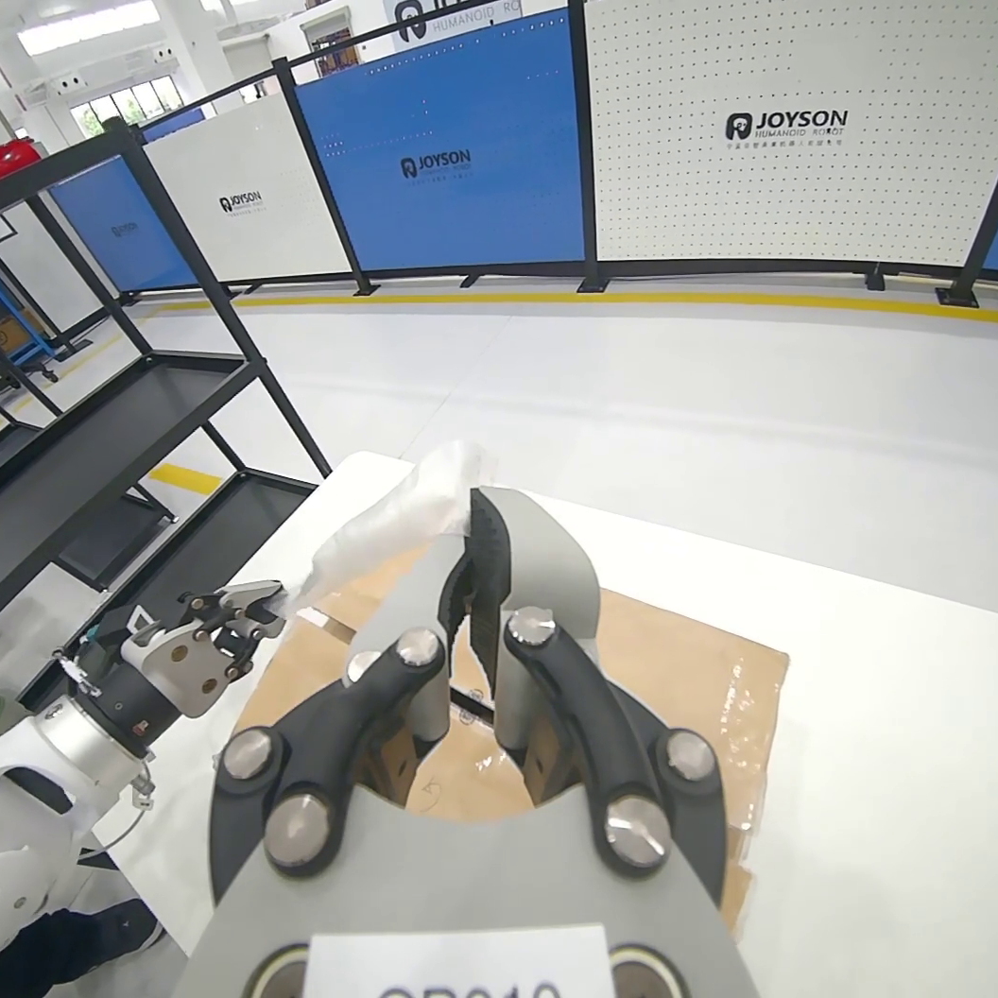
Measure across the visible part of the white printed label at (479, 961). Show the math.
Physical size ≈ 3.5 cm
Edges: (308, 961), (609, 961)
Size in pixels = 609 − 308 = 301 px
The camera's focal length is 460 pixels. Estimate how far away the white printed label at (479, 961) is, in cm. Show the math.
Distance from the camera = focal length × physical size ÷ size in pixels = 460 × 3.5 ÷ 301 = 5.3 cm
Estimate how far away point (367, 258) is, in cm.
253.5
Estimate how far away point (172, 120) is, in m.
2.425
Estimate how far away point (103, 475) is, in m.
0.643
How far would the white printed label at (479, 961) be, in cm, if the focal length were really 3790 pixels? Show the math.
Distance from the camera = focal length × physical size ÷ size in pixels = 3790 × 3.5 ÷ 301 = 44.1 cm
